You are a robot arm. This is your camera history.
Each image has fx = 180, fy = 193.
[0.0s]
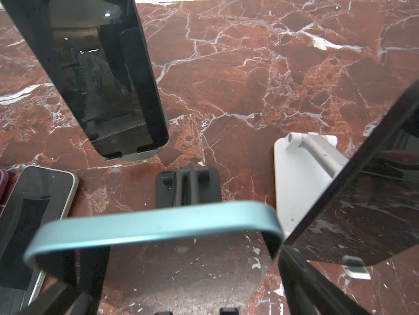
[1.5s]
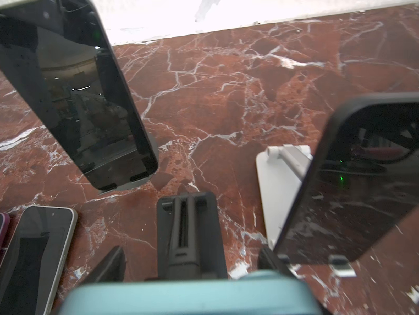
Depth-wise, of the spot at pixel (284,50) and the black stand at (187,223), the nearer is the black stand at (187,223).
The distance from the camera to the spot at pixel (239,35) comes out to thirty-three centimetres.
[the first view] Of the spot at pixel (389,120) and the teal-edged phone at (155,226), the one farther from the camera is the spot at pixel (389,120).
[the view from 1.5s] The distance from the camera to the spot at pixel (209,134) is twenty-five centimetres.
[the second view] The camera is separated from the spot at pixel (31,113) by twenty-seven centimetres.
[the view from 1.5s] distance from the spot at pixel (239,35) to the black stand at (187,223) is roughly thirty-three centimetres
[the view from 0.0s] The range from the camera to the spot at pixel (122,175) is twenty centimetres.
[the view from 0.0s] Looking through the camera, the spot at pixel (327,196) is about eleven centimetres away.
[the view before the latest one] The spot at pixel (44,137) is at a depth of twenty-one centimetres.
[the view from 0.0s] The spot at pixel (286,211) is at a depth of eighteen centimetres.
